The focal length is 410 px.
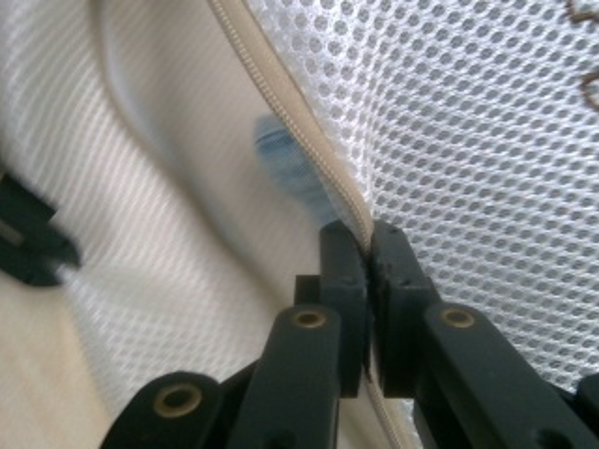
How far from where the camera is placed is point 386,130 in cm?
11.4

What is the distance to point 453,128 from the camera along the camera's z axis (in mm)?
117

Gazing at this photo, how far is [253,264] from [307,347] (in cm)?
10.5

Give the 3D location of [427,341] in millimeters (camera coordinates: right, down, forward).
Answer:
(21, 19, 66)

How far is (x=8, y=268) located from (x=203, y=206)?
7.0cm

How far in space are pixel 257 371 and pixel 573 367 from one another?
12.7cm

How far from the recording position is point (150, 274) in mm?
163

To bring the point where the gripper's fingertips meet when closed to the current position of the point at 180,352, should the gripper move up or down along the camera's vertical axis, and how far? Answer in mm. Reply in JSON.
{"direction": "down", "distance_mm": 43}

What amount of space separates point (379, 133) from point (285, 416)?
84 mm

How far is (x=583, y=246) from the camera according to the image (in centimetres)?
12.3

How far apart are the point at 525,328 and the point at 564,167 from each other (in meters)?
0.05

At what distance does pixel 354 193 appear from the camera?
0.10 m

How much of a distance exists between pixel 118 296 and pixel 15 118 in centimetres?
7.3

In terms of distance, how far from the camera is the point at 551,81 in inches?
4.56

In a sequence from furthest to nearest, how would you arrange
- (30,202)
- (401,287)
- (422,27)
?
1. (30,202)
2. (422,27)
3. (401,287)

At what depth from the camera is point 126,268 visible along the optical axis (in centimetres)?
16.3

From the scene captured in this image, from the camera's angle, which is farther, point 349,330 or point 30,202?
point 30,202

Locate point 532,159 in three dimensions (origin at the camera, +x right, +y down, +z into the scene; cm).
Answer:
(7.2, -2.0, 12.2)

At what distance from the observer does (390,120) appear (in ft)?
0.37

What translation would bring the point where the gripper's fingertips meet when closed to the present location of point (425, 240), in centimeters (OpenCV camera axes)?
(2.6, -0.1, 1.6)

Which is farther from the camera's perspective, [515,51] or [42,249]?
[42,249]

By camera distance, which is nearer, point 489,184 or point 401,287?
point 401,287

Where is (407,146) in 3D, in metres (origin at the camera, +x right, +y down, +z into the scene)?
(0.031, -0.023, 0.117)

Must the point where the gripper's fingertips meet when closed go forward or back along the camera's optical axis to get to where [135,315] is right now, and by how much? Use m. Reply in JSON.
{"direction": "forward", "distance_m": 0.048}

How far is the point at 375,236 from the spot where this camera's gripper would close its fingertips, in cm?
1.8

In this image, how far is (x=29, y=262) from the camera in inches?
5.89

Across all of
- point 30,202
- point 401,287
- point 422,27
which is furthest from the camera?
point 30,202
